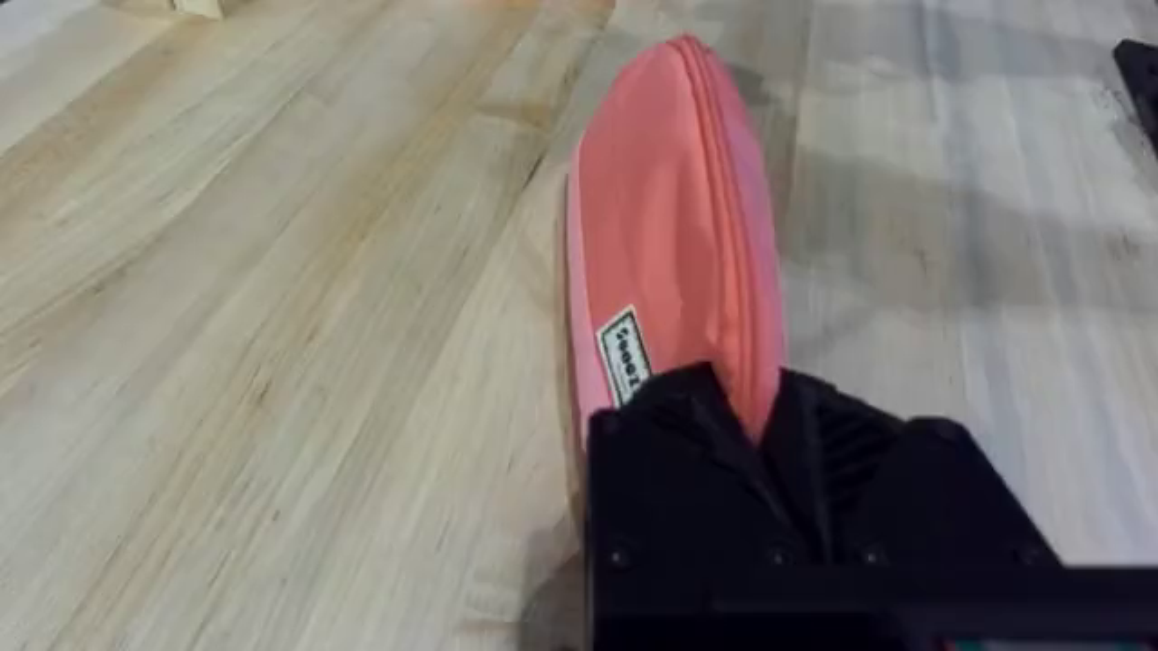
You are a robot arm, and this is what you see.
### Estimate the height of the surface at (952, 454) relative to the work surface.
~13.4cm

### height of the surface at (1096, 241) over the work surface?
~0.0cm

